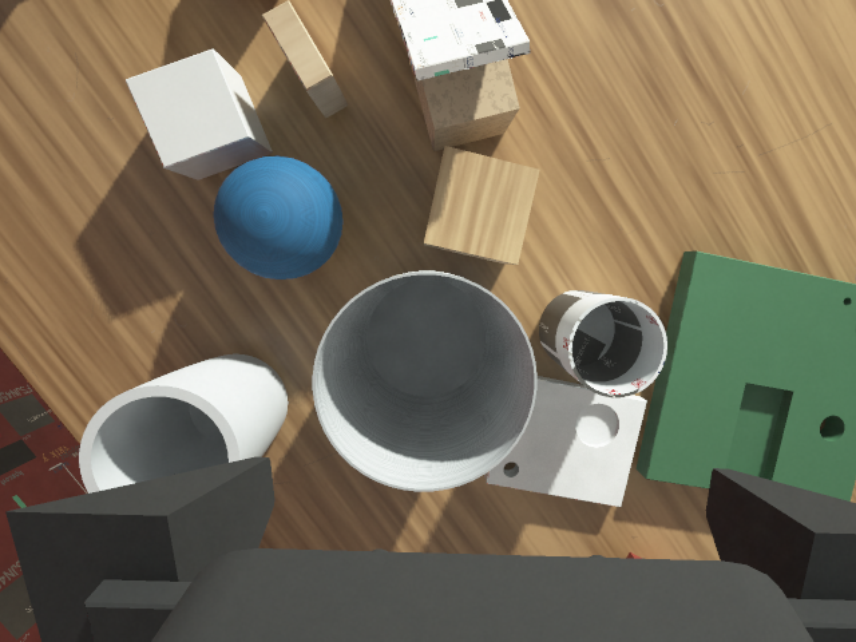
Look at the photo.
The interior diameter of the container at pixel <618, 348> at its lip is 1.9 inches.
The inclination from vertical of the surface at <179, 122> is 90 degrees.
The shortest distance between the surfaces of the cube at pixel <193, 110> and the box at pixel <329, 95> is 1.2 inches.
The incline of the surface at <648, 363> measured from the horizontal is 90 degrees.
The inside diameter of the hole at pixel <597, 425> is 1.1 inches.
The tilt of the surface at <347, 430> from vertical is 1 degree.
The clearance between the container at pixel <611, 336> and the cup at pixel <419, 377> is 1.1 inches.
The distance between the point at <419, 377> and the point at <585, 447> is 4.5 inches.
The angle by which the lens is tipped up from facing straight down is 6 degrees.
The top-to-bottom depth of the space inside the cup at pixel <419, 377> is 5.3 inches.
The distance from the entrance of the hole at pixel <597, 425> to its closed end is 0.2 inches.
